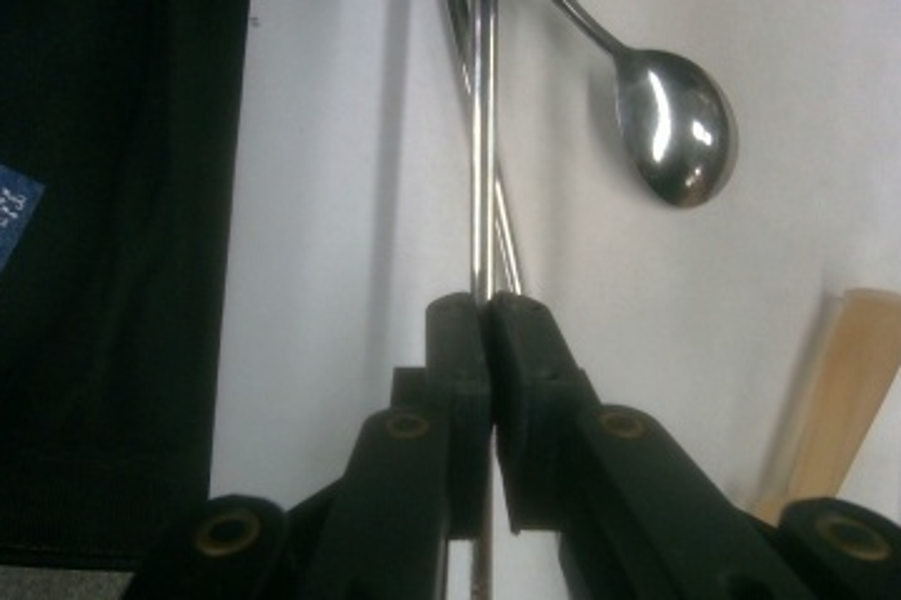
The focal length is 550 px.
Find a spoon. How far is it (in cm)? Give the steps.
Position in the image: (671, 106)
Edges: (617, 107), (698, 67)
Apparent span = sqrt((698 - 617)^2 + (107 - 67)^2) = 90 px
Actual span ≈ 2.7 cm
Distance = focal length * actual span / apparent span = 550 * 2.7 / 90 = 16.5 cm
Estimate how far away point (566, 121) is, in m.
0.169
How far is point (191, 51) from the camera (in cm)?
20.9
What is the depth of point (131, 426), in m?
0.261
